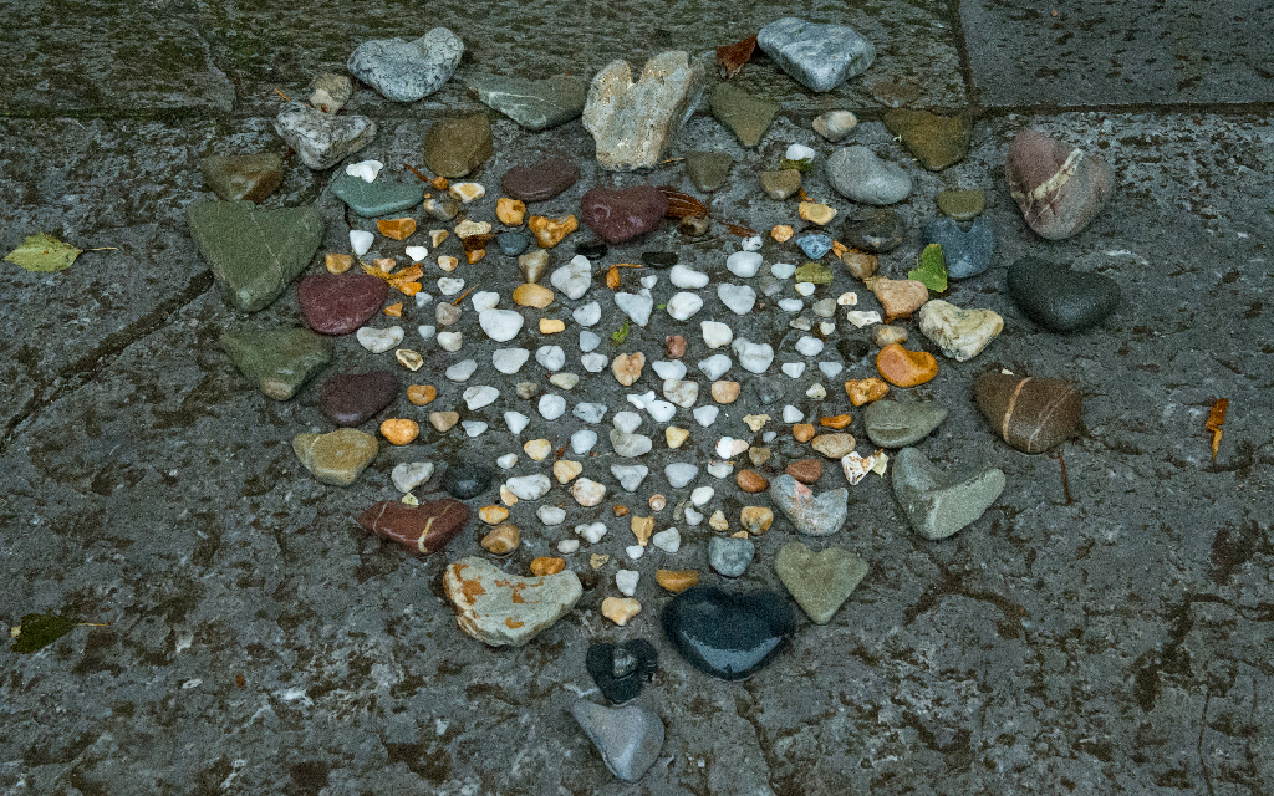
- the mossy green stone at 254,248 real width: 93 millimetres
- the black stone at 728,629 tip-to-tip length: 82 millimetres
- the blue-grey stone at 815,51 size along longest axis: 99 millimetres
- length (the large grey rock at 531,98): 99 millimetres
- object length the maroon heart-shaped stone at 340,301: 66 millimetres
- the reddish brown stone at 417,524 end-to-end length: 70 millimetres
